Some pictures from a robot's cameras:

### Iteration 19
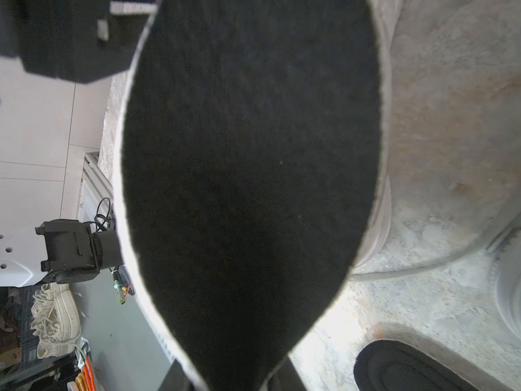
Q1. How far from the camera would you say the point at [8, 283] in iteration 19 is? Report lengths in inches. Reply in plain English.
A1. That's 9.1 inches.

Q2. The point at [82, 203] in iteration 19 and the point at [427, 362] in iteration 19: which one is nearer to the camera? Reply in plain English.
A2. the point at [427, 362] in iteration 19


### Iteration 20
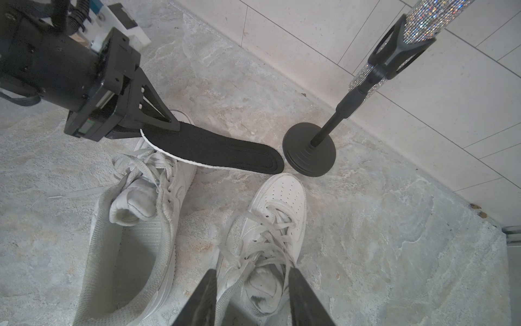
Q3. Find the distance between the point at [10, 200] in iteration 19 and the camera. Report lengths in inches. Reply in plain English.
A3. About 18.7 inches from the camera.


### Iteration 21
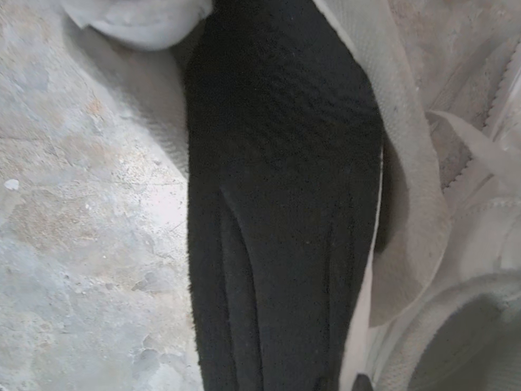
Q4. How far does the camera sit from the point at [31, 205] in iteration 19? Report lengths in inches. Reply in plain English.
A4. Somewhere near 20.2 inches.

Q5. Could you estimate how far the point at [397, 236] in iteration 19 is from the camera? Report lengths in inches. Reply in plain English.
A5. 7.2 inches or so.


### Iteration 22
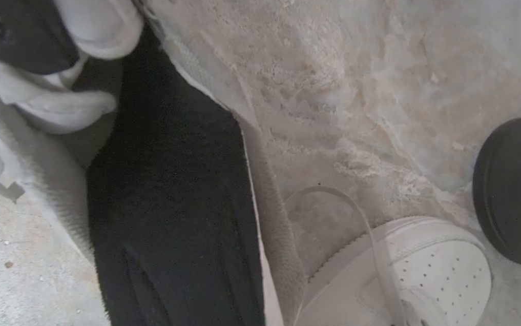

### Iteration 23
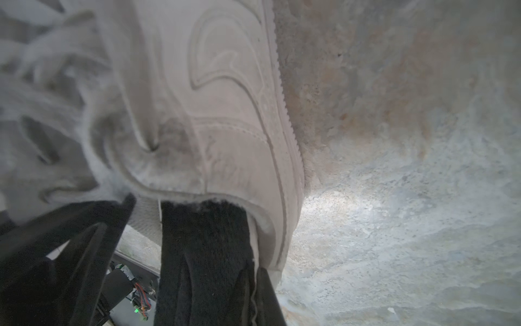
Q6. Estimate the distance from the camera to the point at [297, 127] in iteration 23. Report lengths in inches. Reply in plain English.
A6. It's about 6.2 inches away.


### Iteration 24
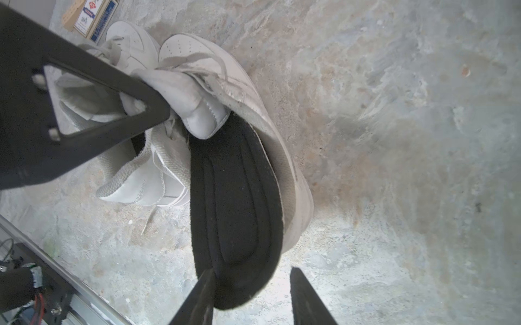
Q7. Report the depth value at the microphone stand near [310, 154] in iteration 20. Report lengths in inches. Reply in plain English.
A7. Maybe 14.7 inches.

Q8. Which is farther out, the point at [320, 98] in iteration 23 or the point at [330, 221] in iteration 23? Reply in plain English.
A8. My answer is the point at [330, 221] in iteration 23.

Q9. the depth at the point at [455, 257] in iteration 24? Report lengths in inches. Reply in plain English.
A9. Roughly 6.5 inches.

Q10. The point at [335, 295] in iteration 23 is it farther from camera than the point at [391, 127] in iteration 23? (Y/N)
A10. Y

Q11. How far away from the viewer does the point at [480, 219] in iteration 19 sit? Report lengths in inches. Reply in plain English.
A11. That's 6.4 inches.

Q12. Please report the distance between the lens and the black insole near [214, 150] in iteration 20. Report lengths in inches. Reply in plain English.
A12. Looks like 10.3 inches.

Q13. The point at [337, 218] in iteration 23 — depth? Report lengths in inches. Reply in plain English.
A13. It's about 6.6 inches away.

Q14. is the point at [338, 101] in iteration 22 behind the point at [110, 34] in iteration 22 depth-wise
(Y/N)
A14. Y

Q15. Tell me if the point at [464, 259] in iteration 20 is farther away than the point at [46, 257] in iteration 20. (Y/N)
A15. Y

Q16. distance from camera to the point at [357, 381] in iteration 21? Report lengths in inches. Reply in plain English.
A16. Around 3.4 inches.

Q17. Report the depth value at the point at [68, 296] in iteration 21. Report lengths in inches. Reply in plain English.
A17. Around 10.8 inches.

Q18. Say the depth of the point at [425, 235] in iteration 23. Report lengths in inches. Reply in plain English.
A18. The point at [425, 235] in iteration 23 sits about 5.5 inches away.

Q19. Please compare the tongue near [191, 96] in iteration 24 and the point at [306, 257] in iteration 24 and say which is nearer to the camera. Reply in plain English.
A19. I'd say the tongue near [191, 96] in iteration 24.

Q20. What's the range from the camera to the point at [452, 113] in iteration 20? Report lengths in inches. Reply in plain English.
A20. Approximately 13.9 inches.

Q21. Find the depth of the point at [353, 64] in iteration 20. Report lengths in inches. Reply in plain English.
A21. That's 15.5 inches.

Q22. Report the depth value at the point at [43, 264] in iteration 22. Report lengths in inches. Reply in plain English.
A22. Approximately 8.4 inches.

